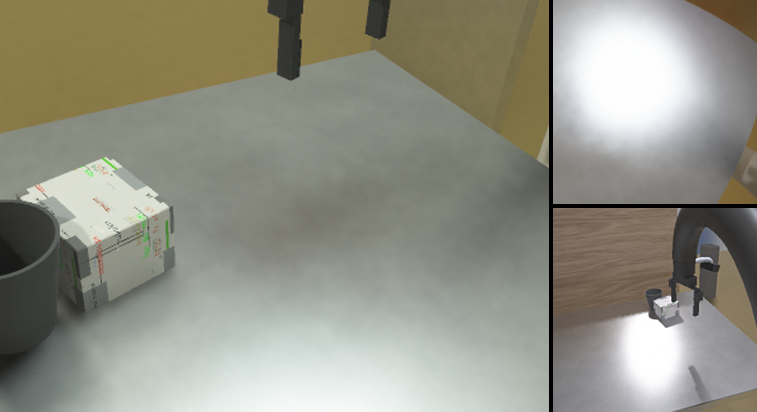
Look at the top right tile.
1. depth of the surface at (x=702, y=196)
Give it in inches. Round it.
12 inches
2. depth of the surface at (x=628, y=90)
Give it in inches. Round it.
10 inches
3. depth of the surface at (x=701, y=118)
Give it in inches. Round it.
11 inches
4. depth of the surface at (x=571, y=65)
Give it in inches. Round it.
9 inches
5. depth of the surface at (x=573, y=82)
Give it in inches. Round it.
9 inches
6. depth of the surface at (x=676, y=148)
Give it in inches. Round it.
11 inches
